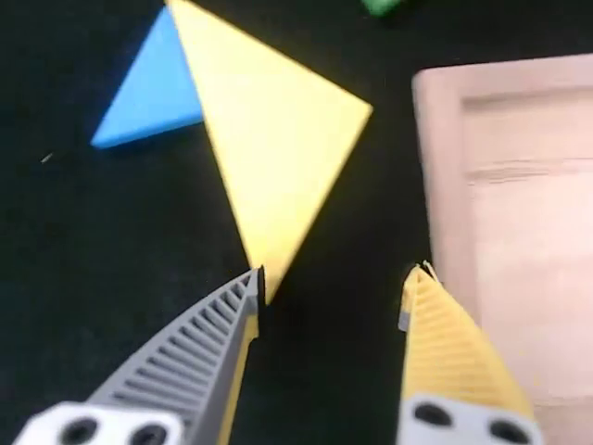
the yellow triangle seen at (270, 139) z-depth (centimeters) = 13.1
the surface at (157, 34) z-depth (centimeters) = 12.8
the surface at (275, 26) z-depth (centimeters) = 13.2
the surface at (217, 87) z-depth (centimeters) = 13.0
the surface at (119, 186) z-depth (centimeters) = 13.0
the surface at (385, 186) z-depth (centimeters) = 13.4
